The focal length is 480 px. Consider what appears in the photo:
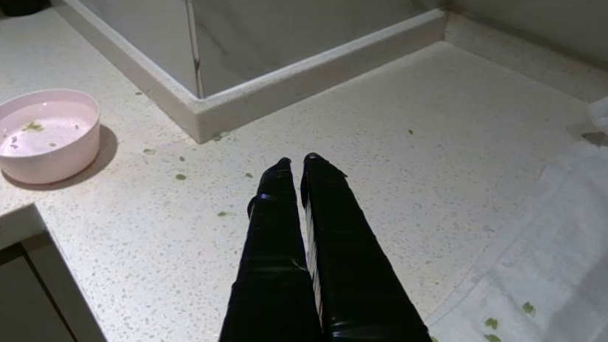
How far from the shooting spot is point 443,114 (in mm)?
573

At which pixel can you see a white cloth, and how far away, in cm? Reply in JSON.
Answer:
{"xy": [591, 281], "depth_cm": 39.0}

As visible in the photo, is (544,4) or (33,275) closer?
(33,275)

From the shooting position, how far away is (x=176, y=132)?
0.534m

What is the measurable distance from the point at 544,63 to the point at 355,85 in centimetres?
23.8

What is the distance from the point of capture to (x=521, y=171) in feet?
1.633

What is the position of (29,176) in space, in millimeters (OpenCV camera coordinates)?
(-269, 5, 446)

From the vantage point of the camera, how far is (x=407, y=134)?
0.543 m

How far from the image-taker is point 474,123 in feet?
1.840

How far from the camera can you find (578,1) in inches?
23.31

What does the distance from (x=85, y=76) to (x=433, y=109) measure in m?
0.449

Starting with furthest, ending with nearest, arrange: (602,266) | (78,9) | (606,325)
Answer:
1. (78,9)
2. (602,266)
3. (606,325)

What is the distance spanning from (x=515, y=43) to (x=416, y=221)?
0.346m

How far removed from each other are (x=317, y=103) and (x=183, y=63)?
17.0 centimetres

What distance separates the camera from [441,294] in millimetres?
381

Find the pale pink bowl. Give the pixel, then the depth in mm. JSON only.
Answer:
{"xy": [38, 134], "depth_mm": 519}

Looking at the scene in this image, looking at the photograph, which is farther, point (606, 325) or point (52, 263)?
point (52, 263)

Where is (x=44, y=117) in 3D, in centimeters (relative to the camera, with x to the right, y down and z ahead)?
(-30.3, -6.2, 53.3)

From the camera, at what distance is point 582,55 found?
23.95 inches
